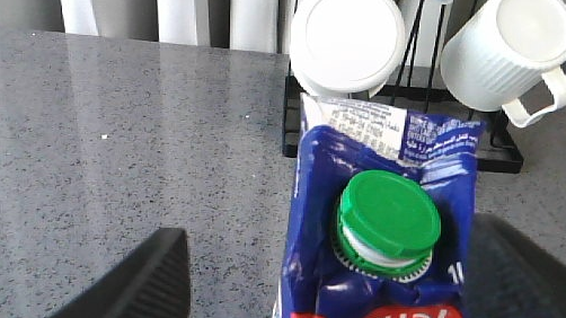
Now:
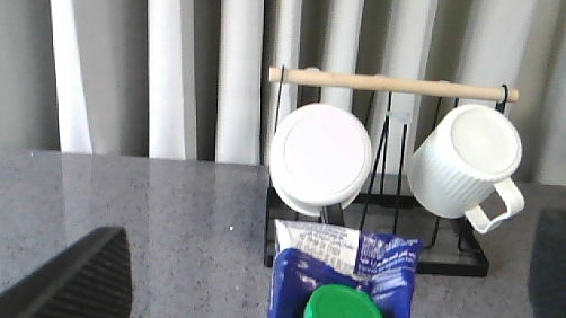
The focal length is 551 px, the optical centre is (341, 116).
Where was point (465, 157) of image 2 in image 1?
[510, 42]
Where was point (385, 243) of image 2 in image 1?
[437, 124]
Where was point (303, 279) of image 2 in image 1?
[338, 162]
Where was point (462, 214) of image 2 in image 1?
[499, 108]
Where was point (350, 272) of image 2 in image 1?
[394, 157]
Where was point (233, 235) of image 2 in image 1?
[250, 123]
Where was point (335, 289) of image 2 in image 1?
[378, 175]
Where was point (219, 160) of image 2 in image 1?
[233, 47]
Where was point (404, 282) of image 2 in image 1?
[463, 170]
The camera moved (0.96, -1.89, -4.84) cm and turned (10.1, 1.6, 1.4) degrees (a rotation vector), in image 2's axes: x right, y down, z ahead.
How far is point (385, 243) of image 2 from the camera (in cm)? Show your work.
In image 1: (437, 124)
Lens distortion: small
With the camera's turn undone = (437, 124) rotated by (-10.1, -1.6, -1.4) degrees = (424, 220)
Disparity in x = 424 - 385 = 39 px
Pixels from centre = 424 - 341 = 83 px
Depth = (focal length * move right - pixels from centre * move ahead) / disparity = (551 * 0.96 - 83 * (-4.84)) / 39 = (528.96 - (-401.72)) / 39 = 930.68 / 39 = 23.9 cm
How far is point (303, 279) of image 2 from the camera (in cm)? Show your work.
In image 1: (338, 162)
Lens distortion: small
With the camera's turn undone = (338, 162) rotated by (-10.1, -1.6, -1.4) degrees = (325, 263)
Disparity in x = 325 - 303 = 22 px
Pixels from centre = 325 - 341 = -16 px
Depth = (focal length * move right - pixels from centre * move ahead) / disparity = (551 * 0.96 - (-16) * (-4.84)) / 22 = (528.96 - 77.44) / 22 = 451.52 / 22 = 20.5 cm
